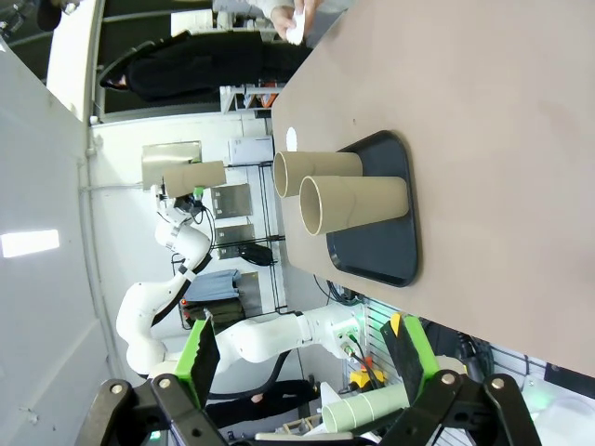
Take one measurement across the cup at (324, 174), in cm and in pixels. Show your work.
Real span: about 16.6 cm
Opposite edges: (274, 174), (361, 174)
Span in the image = 361 - 274 = 87 px
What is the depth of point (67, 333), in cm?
272.3
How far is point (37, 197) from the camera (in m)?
2.447
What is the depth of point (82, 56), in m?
3.324
